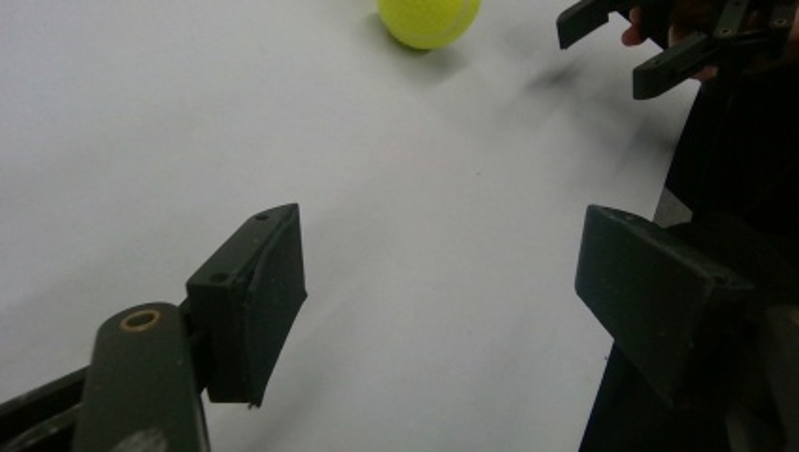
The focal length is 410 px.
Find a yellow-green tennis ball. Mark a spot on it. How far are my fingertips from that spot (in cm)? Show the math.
Where the fingertips would meet: at (436, 233), depth ~ 11.2 cm
Yellow-green tennis ball: at (424, 23), depth ~ 24.1 cm
Ahead = object depth - fingertip depth = 24.1 - 11.2 = 12.9 cm
Right of the fingertips ~ 0.5 cm
Down from the fingertips ~ -12.2 cm
Straight-line distance = sqrt(ahead**2 + right**2 + down**2) = sqrt(12.9**2 + 0.5**2 + (-12.2)**2) = 17.8 cm
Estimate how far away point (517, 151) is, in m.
0.269
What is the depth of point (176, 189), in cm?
16.8
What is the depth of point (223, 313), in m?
0.068
